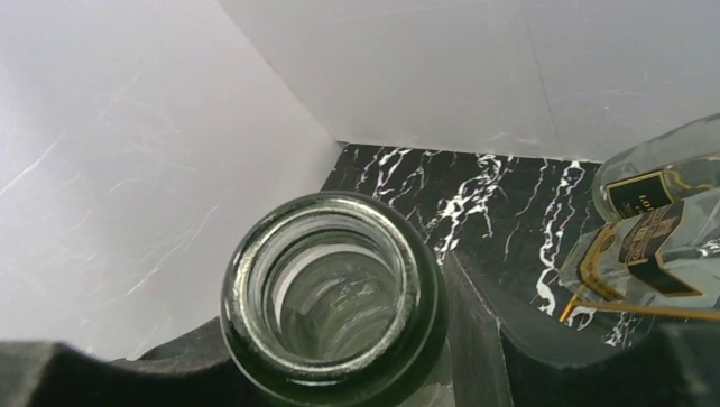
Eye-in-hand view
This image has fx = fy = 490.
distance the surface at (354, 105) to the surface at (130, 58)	29.7cm
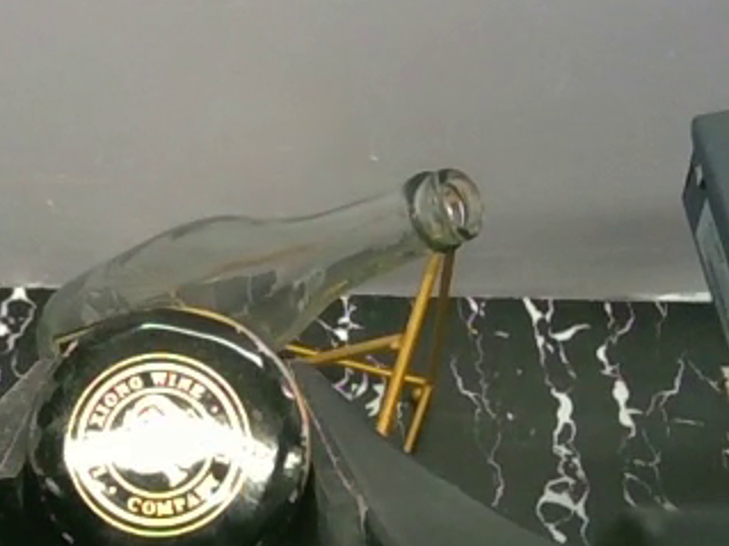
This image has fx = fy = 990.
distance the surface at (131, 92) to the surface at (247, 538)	42.7cm
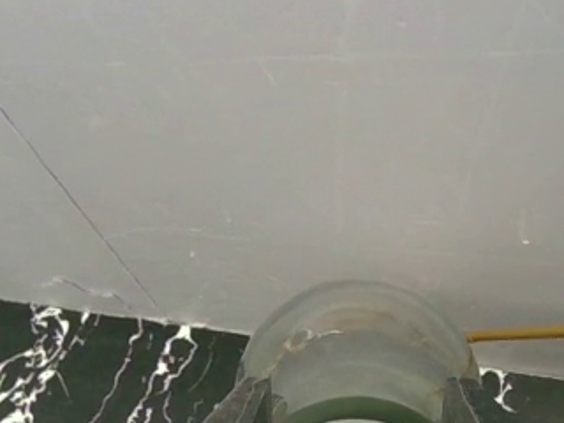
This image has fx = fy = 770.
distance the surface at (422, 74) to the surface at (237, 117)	9.1cm
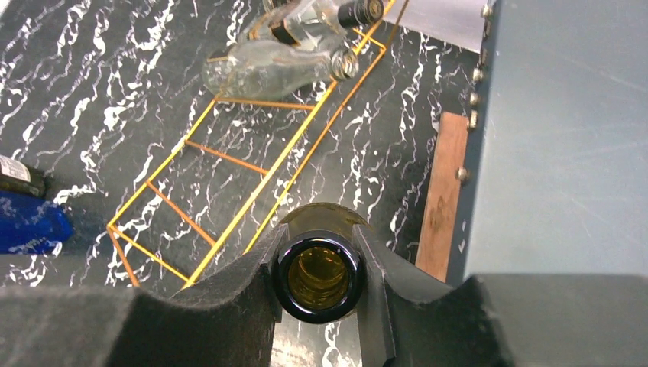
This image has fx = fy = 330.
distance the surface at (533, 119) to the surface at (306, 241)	22.8cm
